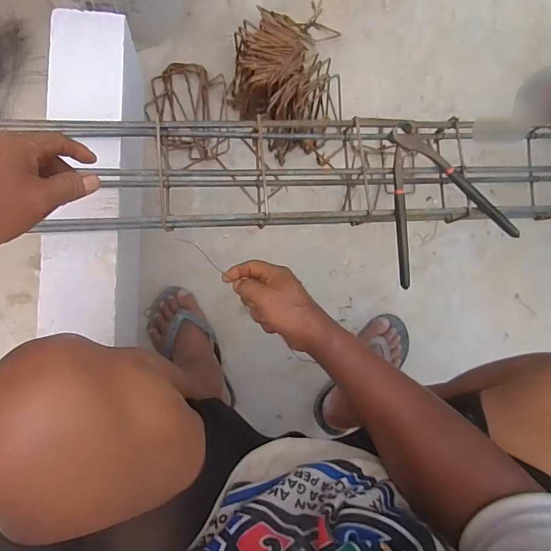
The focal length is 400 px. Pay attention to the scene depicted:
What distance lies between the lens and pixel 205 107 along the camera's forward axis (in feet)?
2.599

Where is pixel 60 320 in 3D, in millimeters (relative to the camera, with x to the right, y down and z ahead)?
(-290, 59, 533)

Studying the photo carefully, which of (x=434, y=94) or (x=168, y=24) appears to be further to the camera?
(x=434, y=94)

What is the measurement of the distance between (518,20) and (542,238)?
540 millimetres

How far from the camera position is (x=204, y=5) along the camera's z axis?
0.812 meters

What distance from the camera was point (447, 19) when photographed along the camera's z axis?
0.921 meters

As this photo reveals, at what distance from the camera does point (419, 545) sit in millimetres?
310

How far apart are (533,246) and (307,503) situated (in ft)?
2.693

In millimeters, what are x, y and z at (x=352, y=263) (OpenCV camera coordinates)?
(156, -27, 839)

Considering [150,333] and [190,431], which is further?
[150,333]

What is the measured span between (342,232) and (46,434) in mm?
655

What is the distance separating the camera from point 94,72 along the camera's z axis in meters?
0.556

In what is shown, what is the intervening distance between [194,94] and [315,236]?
1.225 ft

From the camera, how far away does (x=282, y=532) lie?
335 millimetres

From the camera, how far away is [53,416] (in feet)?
0.875

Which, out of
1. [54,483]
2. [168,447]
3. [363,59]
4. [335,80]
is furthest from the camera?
[363,59]

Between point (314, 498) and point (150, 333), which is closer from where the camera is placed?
point (314, 498)

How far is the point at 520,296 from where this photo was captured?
36.29 inches

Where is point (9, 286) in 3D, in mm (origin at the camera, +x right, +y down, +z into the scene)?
(-501, 19, 735)

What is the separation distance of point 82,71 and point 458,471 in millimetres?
661

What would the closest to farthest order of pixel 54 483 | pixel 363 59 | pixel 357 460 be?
pixel 54 483 → pixel 357 460 → pixel 363 59

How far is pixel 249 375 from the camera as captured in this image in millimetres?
827

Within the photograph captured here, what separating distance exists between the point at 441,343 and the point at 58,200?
2.678 ft
